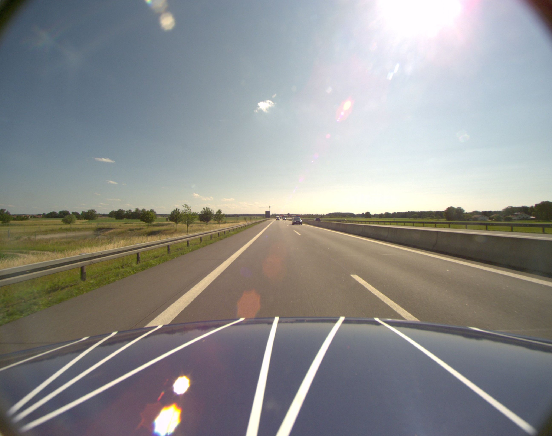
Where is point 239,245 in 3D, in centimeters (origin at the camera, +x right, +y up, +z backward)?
(-229, -157, -1184)

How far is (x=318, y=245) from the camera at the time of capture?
11135 mm

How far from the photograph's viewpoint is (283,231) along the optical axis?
23.2 metres

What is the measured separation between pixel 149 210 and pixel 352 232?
57.1m

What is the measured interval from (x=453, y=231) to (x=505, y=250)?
17144 millimetres

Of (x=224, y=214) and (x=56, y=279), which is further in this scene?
(x=224, y=214)

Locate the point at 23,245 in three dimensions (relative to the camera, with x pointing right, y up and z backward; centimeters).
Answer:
(-3729, -377, -2846)

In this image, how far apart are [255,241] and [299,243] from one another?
10.4 feet

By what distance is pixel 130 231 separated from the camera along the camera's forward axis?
49124 millimetres

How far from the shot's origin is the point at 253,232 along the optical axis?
71.6ft

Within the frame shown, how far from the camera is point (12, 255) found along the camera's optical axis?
70.9 ft

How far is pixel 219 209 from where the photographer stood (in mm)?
52095

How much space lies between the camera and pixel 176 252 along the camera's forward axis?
33.9 ft

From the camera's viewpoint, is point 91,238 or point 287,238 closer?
point 287,238

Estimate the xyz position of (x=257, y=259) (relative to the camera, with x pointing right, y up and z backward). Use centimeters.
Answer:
(-79, -158, -787)

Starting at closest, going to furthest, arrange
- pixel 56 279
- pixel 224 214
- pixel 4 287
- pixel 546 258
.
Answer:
pixel 4 287
pixel 56 279
pixel 546 258
pixel 224 214

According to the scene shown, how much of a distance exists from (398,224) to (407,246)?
84.8 feet

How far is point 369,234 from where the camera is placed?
44.8 feet

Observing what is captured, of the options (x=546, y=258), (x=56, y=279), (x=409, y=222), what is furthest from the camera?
(x=409, y=222)

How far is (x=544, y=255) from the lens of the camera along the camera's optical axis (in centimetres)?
470

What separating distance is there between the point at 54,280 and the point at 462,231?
27.4 m

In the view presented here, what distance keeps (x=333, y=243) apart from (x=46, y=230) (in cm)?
7888

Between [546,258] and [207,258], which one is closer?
[546,258]
